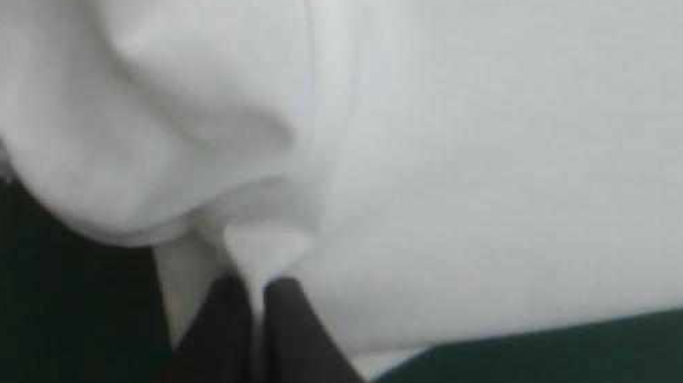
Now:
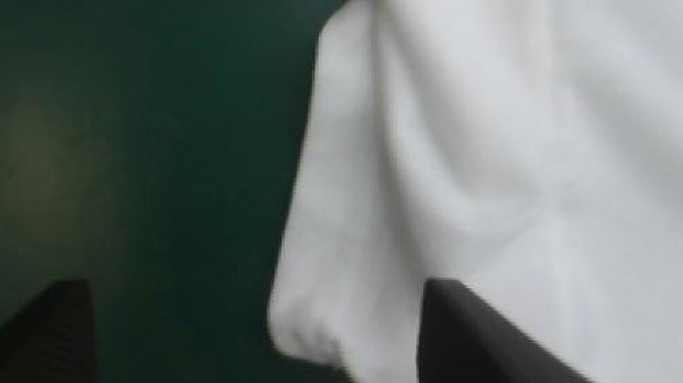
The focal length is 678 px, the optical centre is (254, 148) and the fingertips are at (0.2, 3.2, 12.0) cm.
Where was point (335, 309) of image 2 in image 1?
[4, 95]
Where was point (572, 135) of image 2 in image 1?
out of view
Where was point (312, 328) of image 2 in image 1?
out of view
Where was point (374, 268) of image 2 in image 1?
[58, 14]
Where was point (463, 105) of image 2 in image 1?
out of view
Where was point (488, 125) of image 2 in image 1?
out of view
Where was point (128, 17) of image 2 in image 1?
out of view
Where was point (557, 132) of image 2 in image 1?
out of view
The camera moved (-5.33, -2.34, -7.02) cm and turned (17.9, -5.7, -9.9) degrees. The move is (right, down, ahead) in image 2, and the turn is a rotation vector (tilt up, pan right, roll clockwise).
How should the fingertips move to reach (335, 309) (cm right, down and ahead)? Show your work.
Same point in image 1: (4, 95)
Lens distortion: small
Corrected for the turn = (4, 95) rotated by (-17.9, 5.7, 9.9) degrees = (69, 271)
Disparity in x = 69 − 335 = -266 px
Pixels from centre = 69 − 254 = -185 px
Depth = (focal length × move right − pixels from centre × move ahead) ÷ disparity = (678 × (-5.33) − (-185) × (-7.02)) ÷ (-266) = (-3613.74 − 1298.7) ÷ (-266) = -4912.44 ÷ (-266) = 18.5 cm
Right of the camera = (x − centre x) × depth ÷ focal length = (335 − 254) × 18.5 ÷ 678 = 2.2 cm
Down from the camera = (y − centre y) × depth ÷ focal length = (309 − 148) × 18.5 ÷ 678 = 4.4 cm
From the fingertips = (right, down, depth) − fingertips = (2.2, 4.4, 18.5) − (0.2, 3.2, 12.0) = (2.0, 1.2, 6.5) cm
Between the fingers? no
